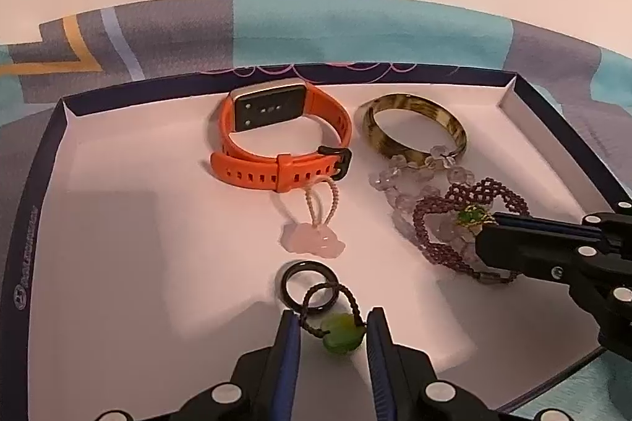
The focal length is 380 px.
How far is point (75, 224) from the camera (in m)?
0.14
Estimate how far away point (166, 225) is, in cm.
15.1
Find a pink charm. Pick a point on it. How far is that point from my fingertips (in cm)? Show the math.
Where the fingertips would meet: at (329, 323), depth ≈ 13.1 cm
Pink charm: at (304, 240), depth ≈ 15.6 cm
Forward = object depth - fingertip depth = 15.6 - 13.1 = 2.5 cm
Right of the fingertips ≈ -1.0 cm
Down from the fingertips ≈ -2.8 cm
Straight-line distance = √(forward² + right² + down²) = √(2.5² + (-1.0)² + (-2.8)²) = 3.9 cm
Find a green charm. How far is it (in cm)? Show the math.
Pixel: (342, 337)
Edges: (339, 313), (348, 353)
Size in pixels = √((348 - 339)² + (353 - 313)²) = 41 px
True size ≈ 1.4 cm
Distance = focal length · true size / size in pixels = 380 · 1.4 / 41 = 13.0 cm
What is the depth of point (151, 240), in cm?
14.6
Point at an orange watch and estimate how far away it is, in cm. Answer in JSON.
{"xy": [284, 100], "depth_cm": 19.2}
